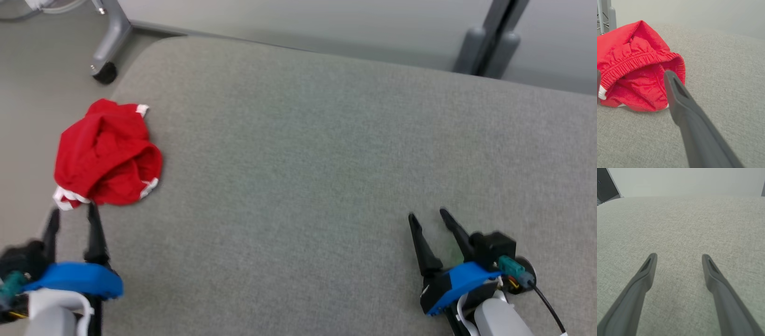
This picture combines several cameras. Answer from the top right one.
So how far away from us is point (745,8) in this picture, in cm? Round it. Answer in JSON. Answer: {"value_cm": 65}
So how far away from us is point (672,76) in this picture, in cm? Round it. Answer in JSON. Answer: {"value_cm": 10}
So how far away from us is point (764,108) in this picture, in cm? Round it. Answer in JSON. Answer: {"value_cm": 25}
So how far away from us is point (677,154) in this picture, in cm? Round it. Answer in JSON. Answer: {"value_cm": 18}
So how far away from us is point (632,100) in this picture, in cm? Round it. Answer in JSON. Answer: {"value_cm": 20}
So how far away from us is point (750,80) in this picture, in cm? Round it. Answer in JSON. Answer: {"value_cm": 29}
